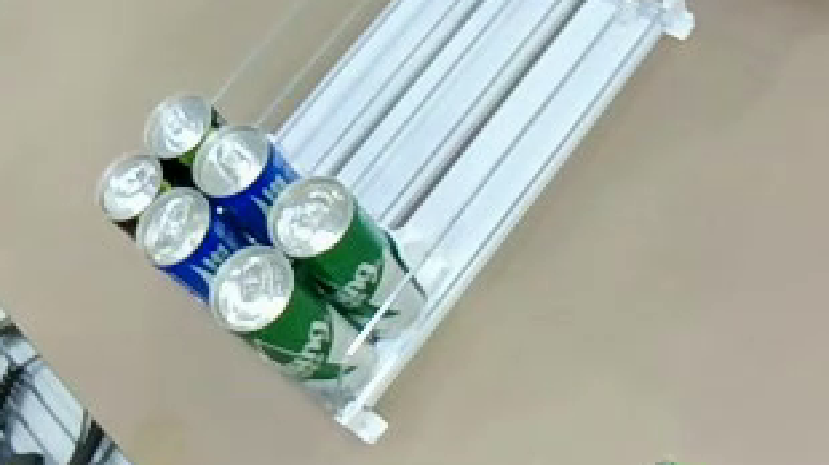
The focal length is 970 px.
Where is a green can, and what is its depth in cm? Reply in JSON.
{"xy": [260, 303], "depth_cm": 52.6}
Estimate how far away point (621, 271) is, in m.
0.618
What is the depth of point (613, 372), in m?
0.586
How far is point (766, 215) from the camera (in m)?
0.599
